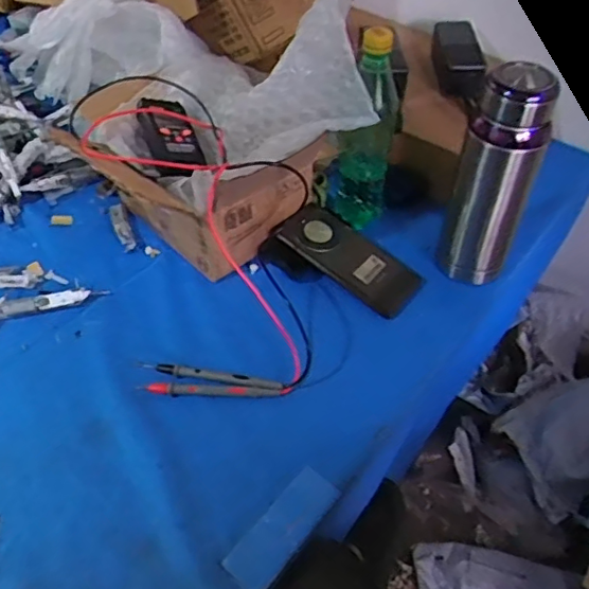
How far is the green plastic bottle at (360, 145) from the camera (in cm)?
71.5
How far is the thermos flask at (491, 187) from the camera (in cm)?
64.5
